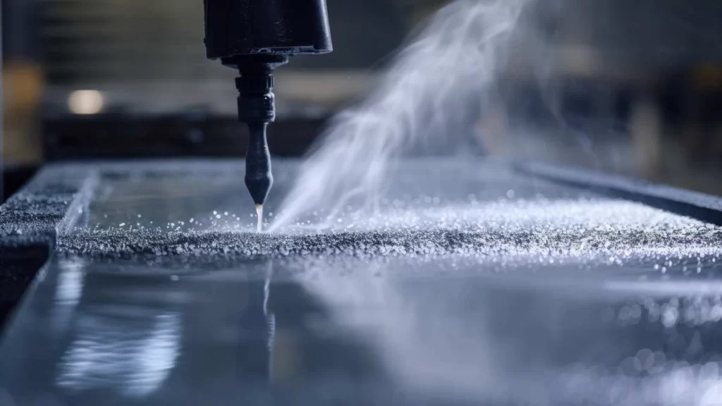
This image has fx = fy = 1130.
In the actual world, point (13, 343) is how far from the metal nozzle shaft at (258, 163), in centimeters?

23.2 cm

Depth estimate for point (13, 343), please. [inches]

17.7 in

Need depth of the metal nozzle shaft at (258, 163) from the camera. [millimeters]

652 mm

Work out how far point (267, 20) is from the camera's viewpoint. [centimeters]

60.7 cm

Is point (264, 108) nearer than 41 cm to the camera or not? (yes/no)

No

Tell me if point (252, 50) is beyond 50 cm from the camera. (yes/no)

Yes

